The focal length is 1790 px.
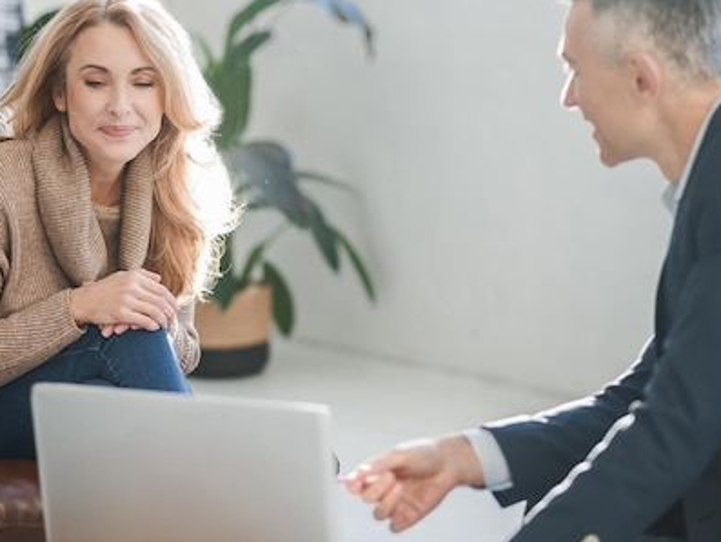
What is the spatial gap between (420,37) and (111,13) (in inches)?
86.1

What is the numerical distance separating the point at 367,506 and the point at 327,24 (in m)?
1.74

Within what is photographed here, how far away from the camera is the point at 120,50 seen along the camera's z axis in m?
2.78

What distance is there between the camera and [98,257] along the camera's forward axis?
2793 millimetres

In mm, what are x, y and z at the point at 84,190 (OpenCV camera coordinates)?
(-424, -124, 2757)

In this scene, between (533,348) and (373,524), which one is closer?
(373,524)

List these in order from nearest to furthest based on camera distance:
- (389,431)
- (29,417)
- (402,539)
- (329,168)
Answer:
(29,417) < (402,539) < (389,431) < (329,168)

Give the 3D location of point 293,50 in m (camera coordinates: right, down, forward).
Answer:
(-0.20, -0.65, 5.26)

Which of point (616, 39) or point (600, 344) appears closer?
point (616, 39)

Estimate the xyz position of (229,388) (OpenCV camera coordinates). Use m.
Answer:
(-0.35, 0.32, 4.87)

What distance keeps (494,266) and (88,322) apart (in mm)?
2293

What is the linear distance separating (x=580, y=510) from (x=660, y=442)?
0.10m

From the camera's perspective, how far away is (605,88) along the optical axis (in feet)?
6.35

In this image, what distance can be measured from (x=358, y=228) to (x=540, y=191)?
71cm

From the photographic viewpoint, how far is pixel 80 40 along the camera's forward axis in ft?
9.14

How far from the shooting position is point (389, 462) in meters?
1.97

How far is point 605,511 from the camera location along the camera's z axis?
176 centimetres

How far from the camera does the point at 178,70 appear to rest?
2.81m

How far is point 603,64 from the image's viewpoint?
1.92 meters

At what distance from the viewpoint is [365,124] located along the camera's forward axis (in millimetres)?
5097

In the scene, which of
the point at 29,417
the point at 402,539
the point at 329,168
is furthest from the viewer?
the point at 329,168

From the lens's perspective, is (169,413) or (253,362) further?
(253,362)

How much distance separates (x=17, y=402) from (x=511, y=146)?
7.53ft
